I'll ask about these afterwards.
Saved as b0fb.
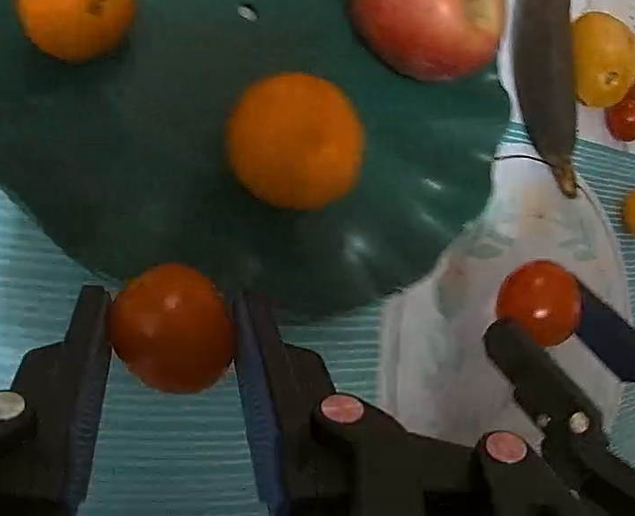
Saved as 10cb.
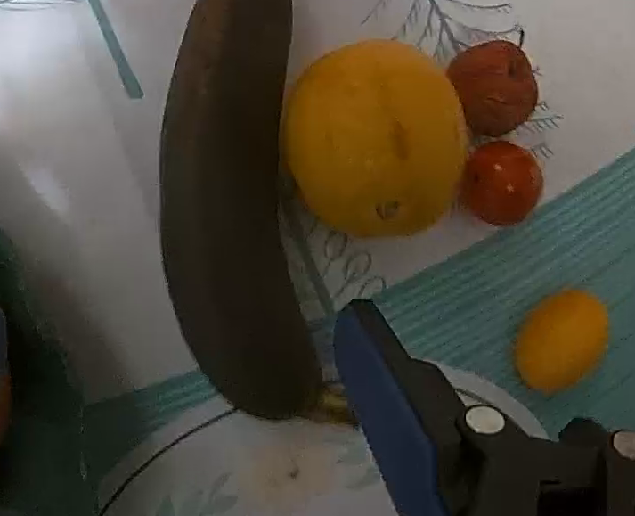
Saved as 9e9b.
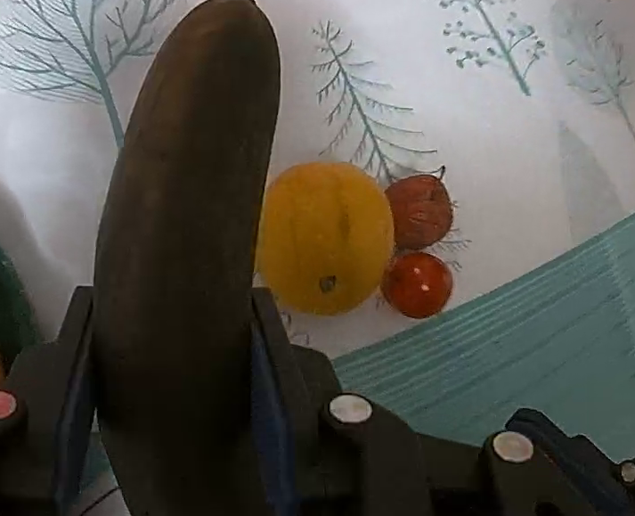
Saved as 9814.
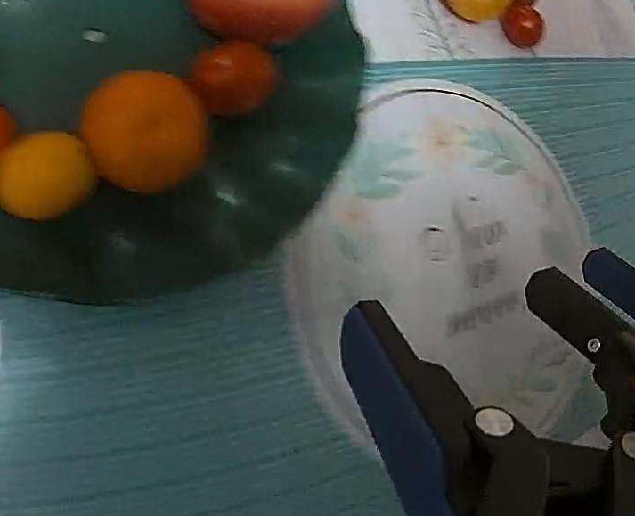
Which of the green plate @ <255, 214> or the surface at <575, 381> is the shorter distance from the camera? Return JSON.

{"result": "green plate @ <255, 214>"}

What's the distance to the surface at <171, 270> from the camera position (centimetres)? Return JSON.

{"result_cm": 19.0}

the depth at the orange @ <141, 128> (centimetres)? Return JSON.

{"result_cm": 17.8}

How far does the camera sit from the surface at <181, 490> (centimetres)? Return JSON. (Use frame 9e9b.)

{"result_cm": 9.8}

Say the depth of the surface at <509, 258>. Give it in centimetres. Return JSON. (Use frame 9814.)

{"result_cm": 28.7}

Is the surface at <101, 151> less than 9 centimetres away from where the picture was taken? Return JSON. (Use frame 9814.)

{"result": false}

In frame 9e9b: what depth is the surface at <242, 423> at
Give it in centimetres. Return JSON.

{"result_cm": 10.4}

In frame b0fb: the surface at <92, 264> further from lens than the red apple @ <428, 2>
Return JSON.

{"result": false}

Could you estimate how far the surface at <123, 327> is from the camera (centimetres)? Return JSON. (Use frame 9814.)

{"result_cm": 20.2}

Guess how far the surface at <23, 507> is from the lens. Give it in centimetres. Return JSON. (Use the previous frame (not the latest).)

{"result_cm": 6.3}

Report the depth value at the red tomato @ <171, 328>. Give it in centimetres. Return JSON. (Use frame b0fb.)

{"result_cm": 10.9}

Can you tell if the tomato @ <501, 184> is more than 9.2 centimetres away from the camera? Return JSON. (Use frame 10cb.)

{"result": true}

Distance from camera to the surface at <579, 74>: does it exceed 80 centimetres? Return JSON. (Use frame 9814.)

{"result": false}

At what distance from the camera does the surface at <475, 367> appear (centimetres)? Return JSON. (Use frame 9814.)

{"result_cm": 26.4}

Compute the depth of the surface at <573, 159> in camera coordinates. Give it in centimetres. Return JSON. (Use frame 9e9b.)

{"result_cm": 29.7}

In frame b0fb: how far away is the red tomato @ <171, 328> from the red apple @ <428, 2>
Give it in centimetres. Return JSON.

{"result_cm": 15.0}

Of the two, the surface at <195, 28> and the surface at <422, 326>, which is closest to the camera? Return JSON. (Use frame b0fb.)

{"result": "surface at <195, 28>"}

